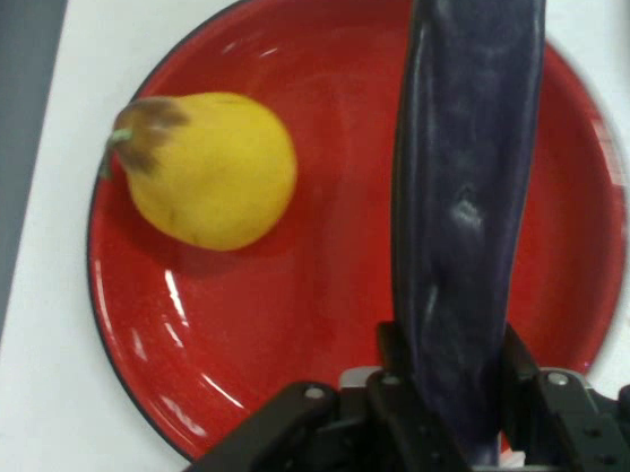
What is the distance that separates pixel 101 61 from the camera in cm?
36.5

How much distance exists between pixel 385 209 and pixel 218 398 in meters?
0.123

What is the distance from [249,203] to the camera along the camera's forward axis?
0.297 metres

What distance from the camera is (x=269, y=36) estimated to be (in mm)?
324

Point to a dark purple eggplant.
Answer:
(468, 181)

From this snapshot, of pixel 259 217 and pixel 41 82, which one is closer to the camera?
pixel 259 217

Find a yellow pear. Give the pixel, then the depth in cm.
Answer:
(207, 169), 27.9 cm

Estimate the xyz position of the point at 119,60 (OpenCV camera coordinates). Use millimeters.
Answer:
(-102, -92, 364)

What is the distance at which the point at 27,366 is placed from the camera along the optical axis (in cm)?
36.7

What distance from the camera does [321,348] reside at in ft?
1.095

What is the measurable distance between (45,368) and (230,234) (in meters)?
0.138

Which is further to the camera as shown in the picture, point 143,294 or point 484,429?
point 143,294

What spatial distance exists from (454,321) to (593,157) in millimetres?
166

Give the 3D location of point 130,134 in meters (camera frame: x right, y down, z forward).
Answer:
(-0.073, -0.040, 0.273)

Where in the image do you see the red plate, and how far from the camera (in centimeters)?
(321, 306), 33.5 centimeters

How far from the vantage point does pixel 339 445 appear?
0.436ft

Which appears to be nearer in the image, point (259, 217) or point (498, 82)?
point (498, 82)

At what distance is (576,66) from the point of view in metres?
0.317

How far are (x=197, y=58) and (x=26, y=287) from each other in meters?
0.154

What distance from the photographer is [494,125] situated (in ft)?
0.503
